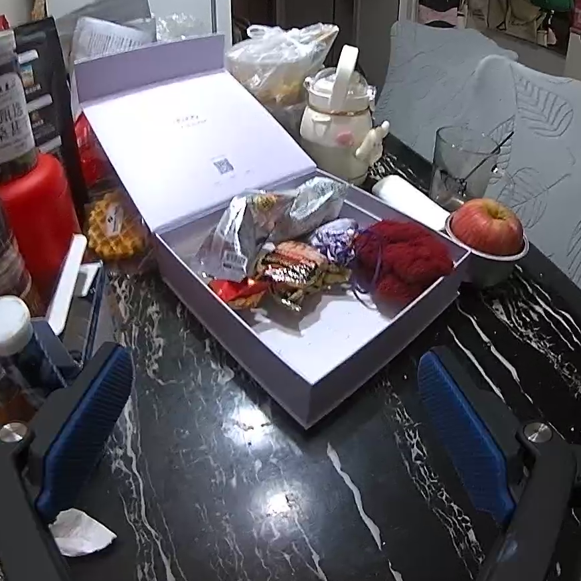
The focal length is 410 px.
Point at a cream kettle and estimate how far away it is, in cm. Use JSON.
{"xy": [337, 132], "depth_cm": 50.1}
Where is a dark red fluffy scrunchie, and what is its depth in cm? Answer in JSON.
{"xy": [400, 255], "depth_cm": 35.2}
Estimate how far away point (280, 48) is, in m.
0.57
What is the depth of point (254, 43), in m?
0.58
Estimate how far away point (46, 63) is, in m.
0.37
